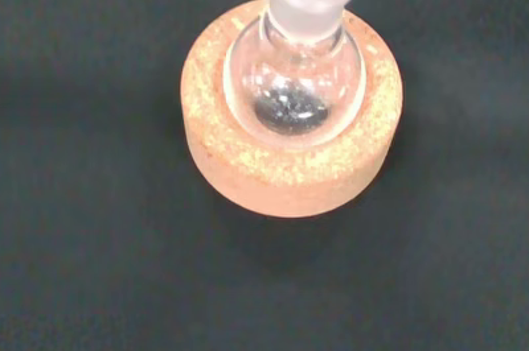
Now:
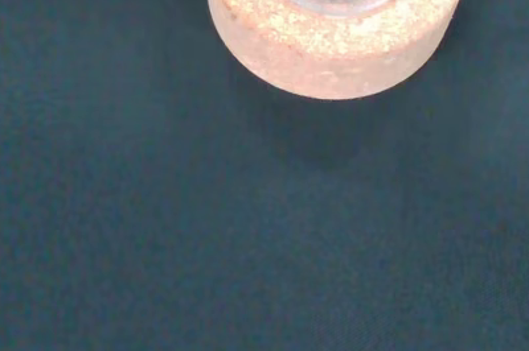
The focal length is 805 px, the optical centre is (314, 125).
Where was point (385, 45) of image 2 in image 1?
[334, 174]
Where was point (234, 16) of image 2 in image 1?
[210, 154]
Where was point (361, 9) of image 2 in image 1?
[314, 144]
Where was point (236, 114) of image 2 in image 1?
[211, 232]
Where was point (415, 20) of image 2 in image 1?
[359, 152]
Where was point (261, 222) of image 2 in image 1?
[234, 326]
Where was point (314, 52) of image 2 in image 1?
[276, 181]
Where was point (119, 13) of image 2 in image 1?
[111, 150]
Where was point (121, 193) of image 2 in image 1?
[114, 305]
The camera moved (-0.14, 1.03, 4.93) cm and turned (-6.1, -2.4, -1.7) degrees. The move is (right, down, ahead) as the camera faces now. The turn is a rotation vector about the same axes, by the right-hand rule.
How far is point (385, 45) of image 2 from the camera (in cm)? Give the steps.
Same point in image 1: (334, 174)
Lens distortion: small
With the camera's turn undone = (334, 174) rotated by (6.1, 2.4, 1.7) degrees = (368, 89)
Disparity in y = 89 − 45 = 44 px
Pixels from centre = 89 − 125 = -36 px
Depth = (focal length × move down − pixels from centre × move ahead) ÷ disparity = (805 × 1.03 − (-36) × 4.93) ÷ 44 = (829.15 − (-177.48)) ÷ 44 = 1006.63 ÷ 44 = 22.9 cm
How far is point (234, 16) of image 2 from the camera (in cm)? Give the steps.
Same point in image 1: (210, 154)
Lens distortion: small
With the camera's turn undone = (210, 154) rotated by (6.1, 2.4, 1.7) degrees = (244, 66)
Disparity in y = 66 − 16 = 50 px
Pixels from centre = 66 − 125 = -59 px
Depth = (focal length × move down − pixels from centre × move ahead) ÷ disparity = (805 × 1.03 − (-59) × 4.93) ÷ 50 = (829.15 − (-290.87)) ÷ 50 = 1120.02 ÷ 50 = 22.4 cm
